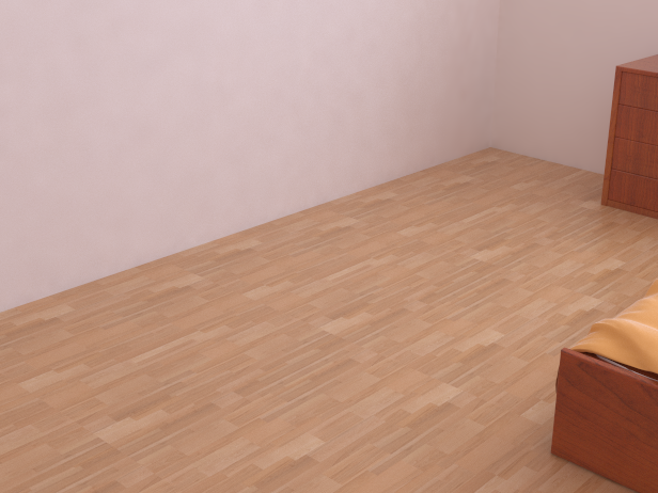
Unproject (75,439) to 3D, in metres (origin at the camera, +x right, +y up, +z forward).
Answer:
(-0.64, -0.49, 2.47)

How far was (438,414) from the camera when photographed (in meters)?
2.55

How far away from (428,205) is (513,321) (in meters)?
1.15

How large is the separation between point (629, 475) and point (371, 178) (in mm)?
2336

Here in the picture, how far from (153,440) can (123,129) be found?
125 cm

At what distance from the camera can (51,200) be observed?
3.17m

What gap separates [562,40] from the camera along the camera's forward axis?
14.7 ft

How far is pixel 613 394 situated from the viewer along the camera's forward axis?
7.15 ft

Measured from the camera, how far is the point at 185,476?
2.31 metres

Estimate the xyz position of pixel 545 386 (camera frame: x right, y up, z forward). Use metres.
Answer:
(0.62, -0.40, 2.67)

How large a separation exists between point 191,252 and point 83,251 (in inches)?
17.3

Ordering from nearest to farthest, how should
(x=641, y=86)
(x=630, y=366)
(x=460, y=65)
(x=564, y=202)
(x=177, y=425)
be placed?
(x=630, y=366), (x=177, y=425), (x=641, y=86), (x=564, y=202), (x=460, y=65)

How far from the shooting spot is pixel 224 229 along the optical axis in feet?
12.3

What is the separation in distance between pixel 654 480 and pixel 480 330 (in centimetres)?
93

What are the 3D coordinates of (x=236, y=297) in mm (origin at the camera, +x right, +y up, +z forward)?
(-310, -171, 3245)

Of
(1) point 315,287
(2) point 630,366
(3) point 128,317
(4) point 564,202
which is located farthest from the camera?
(4) point 564,202

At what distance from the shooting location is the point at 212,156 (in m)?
3.61

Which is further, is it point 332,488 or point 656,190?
point 656,190

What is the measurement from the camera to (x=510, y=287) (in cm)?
330

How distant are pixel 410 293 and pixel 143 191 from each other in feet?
3.33

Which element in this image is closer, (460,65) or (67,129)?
(67,129)

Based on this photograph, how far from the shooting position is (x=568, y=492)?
222cm

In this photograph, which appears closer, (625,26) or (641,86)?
(641,86)
